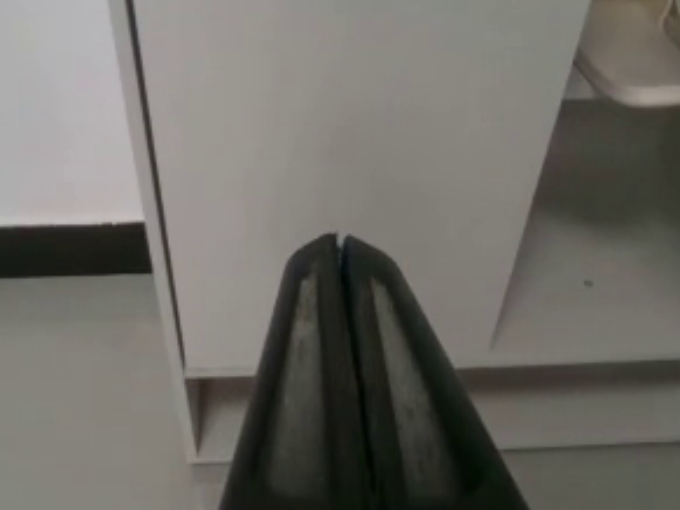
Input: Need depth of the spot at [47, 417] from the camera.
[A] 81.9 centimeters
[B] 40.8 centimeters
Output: [A]
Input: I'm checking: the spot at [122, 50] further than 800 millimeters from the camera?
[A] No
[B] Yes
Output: [A]
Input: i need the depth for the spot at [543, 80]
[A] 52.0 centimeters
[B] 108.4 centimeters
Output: [A]
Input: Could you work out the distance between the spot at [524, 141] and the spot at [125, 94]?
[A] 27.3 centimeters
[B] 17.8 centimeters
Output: [A]
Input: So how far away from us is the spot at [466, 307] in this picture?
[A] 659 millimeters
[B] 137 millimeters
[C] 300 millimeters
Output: [A]
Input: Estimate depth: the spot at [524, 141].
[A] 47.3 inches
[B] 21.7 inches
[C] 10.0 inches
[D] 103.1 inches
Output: [B]
